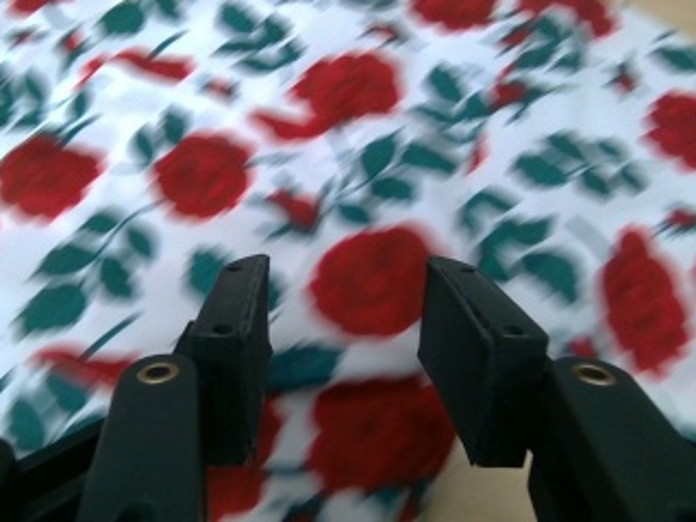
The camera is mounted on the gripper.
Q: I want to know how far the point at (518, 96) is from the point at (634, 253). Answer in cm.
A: 6.7 centimetres
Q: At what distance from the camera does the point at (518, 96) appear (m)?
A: 0.176 metres
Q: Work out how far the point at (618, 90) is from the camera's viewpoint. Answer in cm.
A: 18.3 centimetres
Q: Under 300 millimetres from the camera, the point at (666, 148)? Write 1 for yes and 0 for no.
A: 1
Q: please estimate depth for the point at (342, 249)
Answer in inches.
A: 5.6 inches
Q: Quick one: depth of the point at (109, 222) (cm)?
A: 13.8 centimetres
